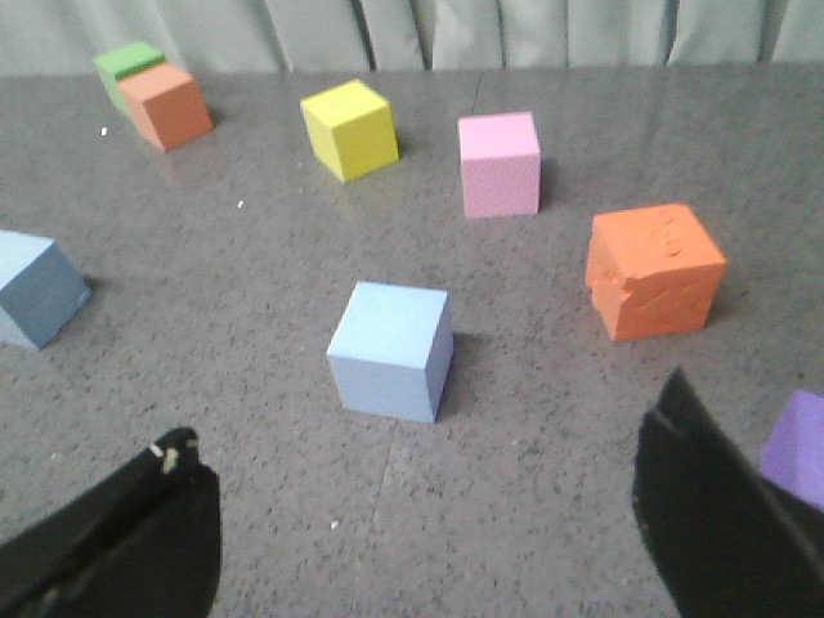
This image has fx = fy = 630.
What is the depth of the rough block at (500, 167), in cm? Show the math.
Actual size ≈ 8.1 cm
Edges: (497, 115), (504, 215)
Size in the image = √((504 − 497)² + (215 − 115)²) = 100 px
Depth = focal length × actual size / size in the image = 630 × 8.1 / 100 = 51.0 cm
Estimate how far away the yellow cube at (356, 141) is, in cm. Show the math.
Actual size ≈ 8.4 cm
Edges: (336, 86), (368, 172)
Size in the image = √((368 − 336)² + (172 − 86)²) = 92 px
Depth = focal length × actual size / size in the image = 630 × 8.4 / 92 = 57.5 cm
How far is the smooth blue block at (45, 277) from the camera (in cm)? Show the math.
Actual size ≈ 7.9 cm
Edges: (45, 238), (45, 344)
Size in the image = 344 − 238 = 106 px
Depth = focal length × actual size / size in the image = 630 × 7.9 / 106 = 47.0 cm
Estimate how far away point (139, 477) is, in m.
0.092
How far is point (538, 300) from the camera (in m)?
0.450
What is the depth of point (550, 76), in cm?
68.1
